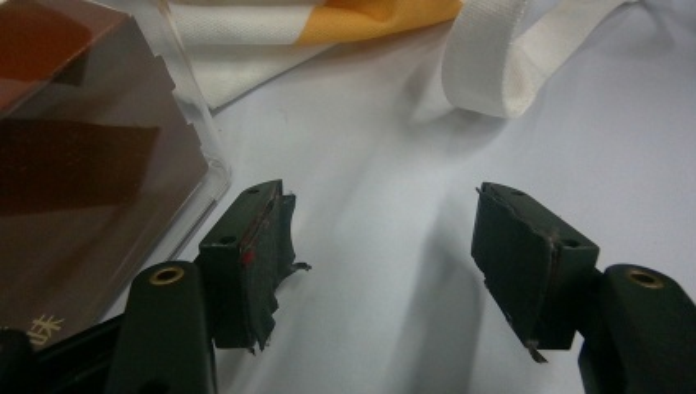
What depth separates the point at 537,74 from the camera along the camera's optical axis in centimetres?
14.9

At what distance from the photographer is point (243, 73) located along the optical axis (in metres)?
0.136

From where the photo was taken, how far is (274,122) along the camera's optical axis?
0.139 metres

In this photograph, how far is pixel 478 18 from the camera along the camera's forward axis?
11.1 centimetres

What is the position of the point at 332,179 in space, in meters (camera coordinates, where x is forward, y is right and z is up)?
(0.126, -0.006, 0.006)

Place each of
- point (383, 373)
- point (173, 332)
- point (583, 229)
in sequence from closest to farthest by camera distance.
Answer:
point (173, 332) < point (383, 373) < point (583, 229)

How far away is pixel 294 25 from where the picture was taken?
0.126m

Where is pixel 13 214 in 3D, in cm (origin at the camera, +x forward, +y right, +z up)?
(6.4, -6.0, -0.3)

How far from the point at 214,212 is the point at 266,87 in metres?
0.061

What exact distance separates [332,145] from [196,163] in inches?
1.91

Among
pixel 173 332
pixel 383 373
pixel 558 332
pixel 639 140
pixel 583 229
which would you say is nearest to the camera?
pixel 173 332

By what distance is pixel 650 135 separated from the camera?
0.475ft

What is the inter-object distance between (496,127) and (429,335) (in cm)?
8.8

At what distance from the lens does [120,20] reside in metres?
0.069

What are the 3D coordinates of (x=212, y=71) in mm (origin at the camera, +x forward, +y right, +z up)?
(129, -49, 46)

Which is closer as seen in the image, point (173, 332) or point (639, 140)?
point (173, 332)

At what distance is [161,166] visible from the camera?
9.5cm

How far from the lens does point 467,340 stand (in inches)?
3.92

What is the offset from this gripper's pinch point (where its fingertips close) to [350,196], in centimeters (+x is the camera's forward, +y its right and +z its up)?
(0.9, -0.9, 0.8)

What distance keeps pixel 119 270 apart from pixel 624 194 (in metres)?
0.166

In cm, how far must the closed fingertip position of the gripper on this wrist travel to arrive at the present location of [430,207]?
2.1

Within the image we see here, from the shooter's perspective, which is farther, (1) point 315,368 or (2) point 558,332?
(1) point 315,368

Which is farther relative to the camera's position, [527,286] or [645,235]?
[645,235]

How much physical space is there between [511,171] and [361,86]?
69mm

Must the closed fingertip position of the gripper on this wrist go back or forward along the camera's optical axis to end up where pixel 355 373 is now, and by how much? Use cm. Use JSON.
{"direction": "back", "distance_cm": 1.9}

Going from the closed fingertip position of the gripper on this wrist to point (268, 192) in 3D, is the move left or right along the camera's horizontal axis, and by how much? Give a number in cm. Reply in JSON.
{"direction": "left", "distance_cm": 2.8}

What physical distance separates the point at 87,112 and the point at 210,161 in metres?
0.048
